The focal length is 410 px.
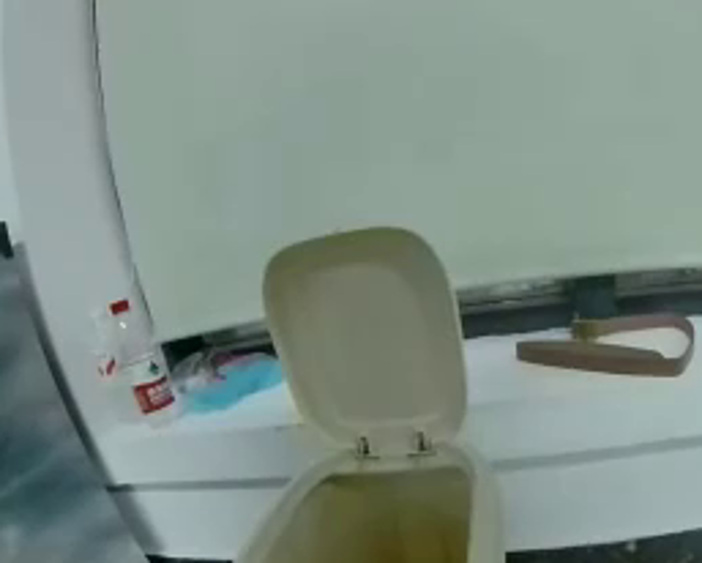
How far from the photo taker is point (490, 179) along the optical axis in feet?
2.127

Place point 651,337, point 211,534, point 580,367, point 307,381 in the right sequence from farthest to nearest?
point 211,534 → point 651,337 → point 580,367 → point 307,381

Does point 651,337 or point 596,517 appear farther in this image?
point 651,337

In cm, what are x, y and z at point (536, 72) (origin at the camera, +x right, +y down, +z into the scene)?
(27.1, -34.6, 60.6)

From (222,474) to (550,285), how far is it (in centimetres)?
68.6

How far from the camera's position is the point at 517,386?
518 mm

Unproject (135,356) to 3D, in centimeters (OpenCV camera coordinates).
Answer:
(-36.3, 10.9, 68.0)

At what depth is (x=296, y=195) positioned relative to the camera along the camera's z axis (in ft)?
2.454

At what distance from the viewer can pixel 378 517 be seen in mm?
426

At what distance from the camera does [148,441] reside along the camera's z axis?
66.0cm

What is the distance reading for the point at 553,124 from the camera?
0.609 metres

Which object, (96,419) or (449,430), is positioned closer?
(449,430)

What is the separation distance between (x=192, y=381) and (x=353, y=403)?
0.493 m

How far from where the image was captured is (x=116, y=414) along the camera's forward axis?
0.730 metres

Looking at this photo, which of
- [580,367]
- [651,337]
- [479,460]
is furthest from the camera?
[651,337]

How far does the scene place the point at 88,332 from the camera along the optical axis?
739 millimetres

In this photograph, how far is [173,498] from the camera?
0.676 metres

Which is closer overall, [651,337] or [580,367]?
[580,367]

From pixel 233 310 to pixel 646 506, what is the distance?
2.636ft

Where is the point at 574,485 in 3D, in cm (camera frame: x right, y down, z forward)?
(30.9, 27.9, 46.8)

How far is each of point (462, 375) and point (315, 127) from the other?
0.521 meters

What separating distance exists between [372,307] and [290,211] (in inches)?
16.30

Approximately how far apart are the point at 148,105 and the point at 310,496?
788mm
